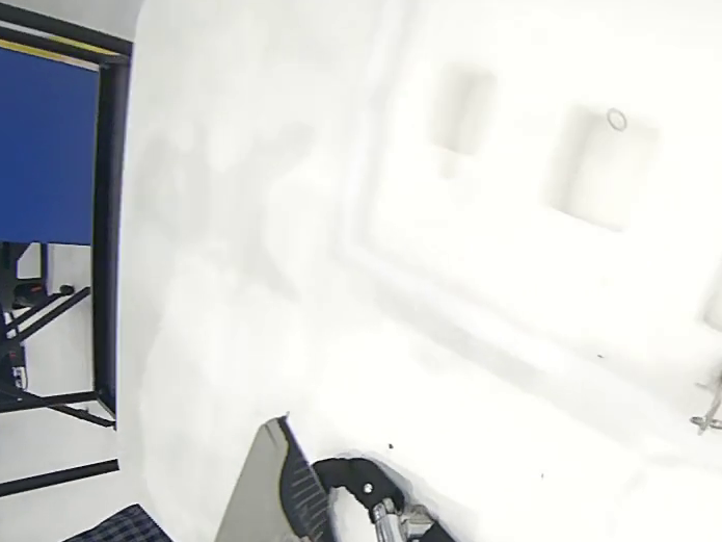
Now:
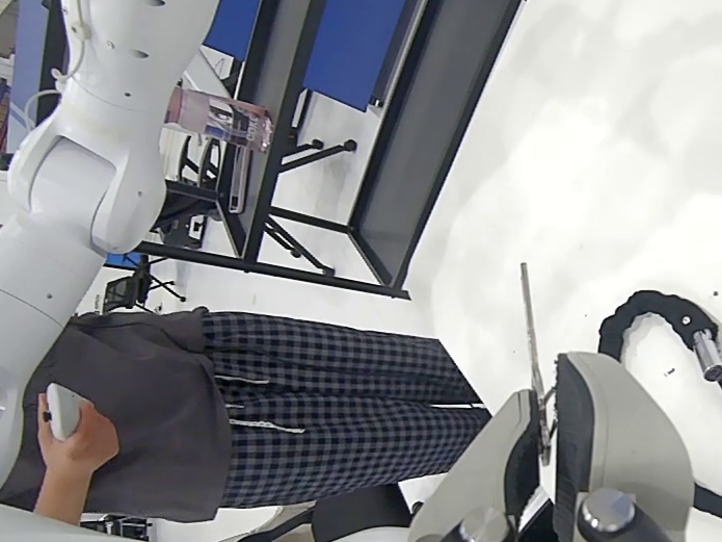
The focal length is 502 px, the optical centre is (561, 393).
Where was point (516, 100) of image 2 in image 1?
[149, 253]
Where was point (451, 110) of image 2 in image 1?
hidden
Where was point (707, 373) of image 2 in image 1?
out of view
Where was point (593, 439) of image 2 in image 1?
moved
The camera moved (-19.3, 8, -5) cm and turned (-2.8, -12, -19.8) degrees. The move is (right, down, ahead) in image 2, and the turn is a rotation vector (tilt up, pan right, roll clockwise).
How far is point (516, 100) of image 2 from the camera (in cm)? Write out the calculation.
Match in image 1: (149, 253)
Lens distortion: too large to triangulate
Depth by eye: about 64.6 cm
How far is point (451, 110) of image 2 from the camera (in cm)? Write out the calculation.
Match in image 1: hidden, so can't triangulate
Depth by eye: about 113.1 cm
